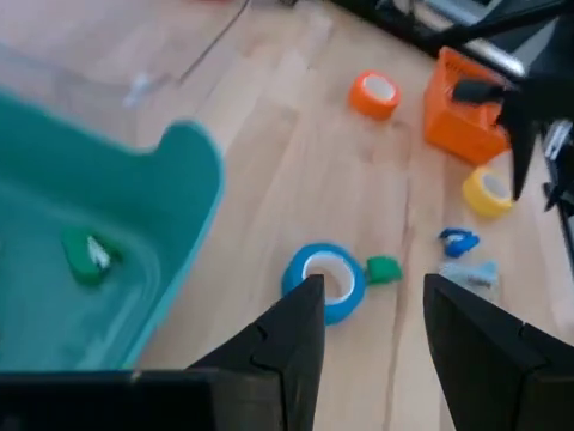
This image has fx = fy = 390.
Quick check: fingertips to the blue tape roll at (322, 255), along the approach axis, how far?
A) 50.0 centimeters B) 30.0 centimeters C) 83.4 centimeters D) 18.0 centimeters
D
Is the pointing axis of your fingers within 4 centimeters of the blue tape roll at (322, 255)?
A) Yes B) No
B
